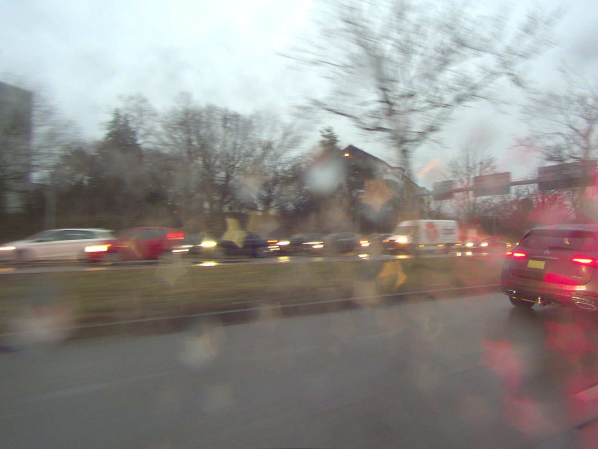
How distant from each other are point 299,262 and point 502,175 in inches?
1174

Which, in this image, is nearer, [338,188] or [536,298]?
[536,298]

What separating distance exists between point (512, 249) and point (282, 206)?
36801 mm

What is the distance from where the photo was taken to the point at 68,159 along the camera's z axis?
3230cm

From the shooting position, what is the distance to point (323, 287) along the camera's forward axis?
8.06 metres

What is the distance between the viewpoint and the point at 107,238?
15.3m

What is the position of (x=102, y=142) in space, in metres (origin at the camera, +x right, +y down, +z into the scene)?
(-17.04, -6.80, 31.99)

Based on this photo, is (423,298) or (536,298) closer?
(536,298)

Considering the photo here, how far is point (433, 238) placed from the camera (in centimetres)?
2903

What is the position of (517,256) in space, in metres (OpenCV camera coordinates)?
(3.47, 0.49, 5.83)

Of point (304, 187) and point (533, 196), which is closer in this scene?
point (533, 196)

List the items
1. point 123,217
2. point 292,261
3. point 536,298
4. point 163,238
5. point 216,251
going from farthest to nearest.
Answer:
point 123,217 > point 216,251 > point 163,238 > point 292,261 > point 536,298

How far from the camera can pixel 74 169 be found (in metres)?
32.9

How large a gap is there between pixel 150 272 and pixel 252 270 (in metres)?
2.97

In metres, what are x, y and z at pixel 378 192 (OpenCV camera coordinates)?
(9.18, -3.49, 42.66)

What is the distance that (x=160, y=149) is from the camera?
32171 millimetres

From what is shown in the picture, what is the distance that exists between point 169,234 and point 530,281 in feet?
46.3

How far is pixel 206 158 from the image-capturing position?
3727 cm

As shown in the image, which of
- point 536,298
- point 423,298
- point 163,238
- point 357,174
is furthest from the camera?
point 357,174

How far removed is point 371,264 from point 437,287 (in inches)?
232

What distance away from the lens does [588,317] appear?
5.19 m

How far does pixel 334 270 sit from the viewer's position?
41.0ft

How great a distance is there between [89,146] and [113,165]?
8.90 feet
